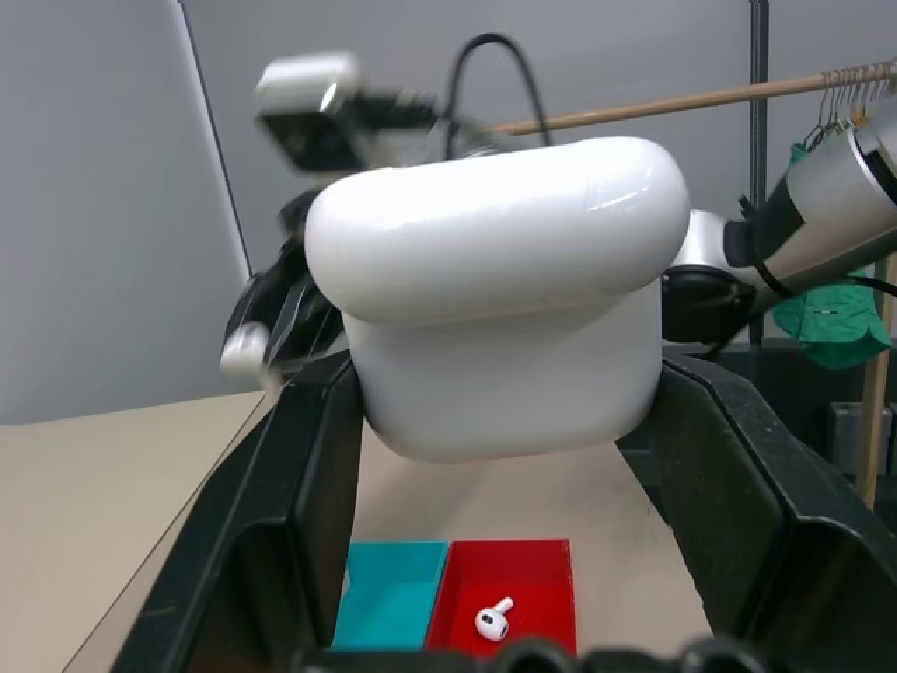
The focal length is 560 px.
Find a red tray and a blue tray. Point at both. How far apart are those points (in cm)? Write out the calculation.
Red tray: pixel (527, 571), depth: about 32.7 cm
Blue tray: pixel (369, 603), depth: about 33.4 cm
Gap across the image: about 9.8 cm
Depth gap = 33.4 - 32.7 = 0.7 cm
Total distance = sqrt(gap across the image^2 + depth gap^2) = sqrt(9.8^2 + 0.7^2) = 9.8 cm
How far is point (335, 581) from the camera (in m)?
0.073
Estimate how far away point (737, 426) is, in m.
0.069
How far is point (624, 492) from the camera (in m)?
0.400
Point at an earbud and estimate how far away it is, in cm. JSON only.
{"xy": [491, 623], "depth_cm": 29.6}
